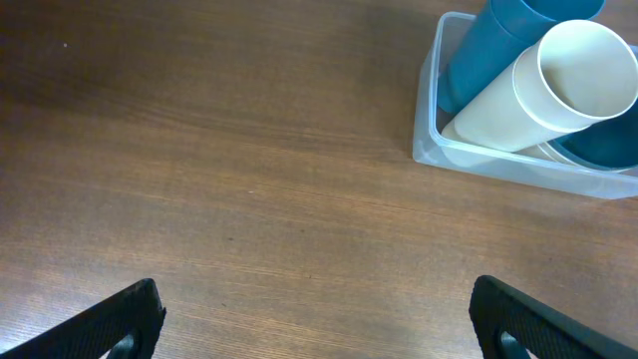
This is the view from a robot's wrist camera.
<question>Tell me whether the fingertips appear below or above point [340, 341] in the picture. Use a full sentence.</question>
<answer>In the picture, the fingertips are above point [340, 341].</answer>
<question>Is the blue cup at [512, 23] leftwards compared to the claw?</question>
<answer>no</answer>
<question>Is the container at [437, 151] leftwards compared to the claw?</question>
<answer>no</answer>
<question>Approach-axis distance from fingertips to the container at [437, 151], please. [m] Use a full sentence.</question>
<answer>Along the gripper's pointing direction, the container at [437, 151] lies ahead of the fingertips by 0.297m.</answer>
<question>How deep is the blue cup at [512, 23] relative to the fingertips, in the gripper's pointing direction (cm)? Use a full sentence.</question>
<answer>The forward distance from the fingertips along the approach axis to the blue cup at [512, 23] is 26.4cm.</answer>
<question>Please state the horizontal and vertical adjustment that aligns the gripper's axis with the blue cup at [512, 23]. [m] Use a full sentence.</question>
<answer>The sideways and vertical offset from the gripper's axis to the blue cup at [512, 23] is 0.181m right and 0.072m up.</answer>
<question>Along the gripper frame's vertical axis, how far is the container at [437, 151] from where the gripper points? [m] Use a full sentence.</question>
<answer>The gripper's vertical error to the container at [437, 151], expressed in its own frame, is 0.069m down.</answer>
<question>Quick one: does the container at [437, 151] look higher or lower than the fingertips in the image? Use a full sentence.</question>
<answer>The container at [437, 151] is higher in the image.</answer>
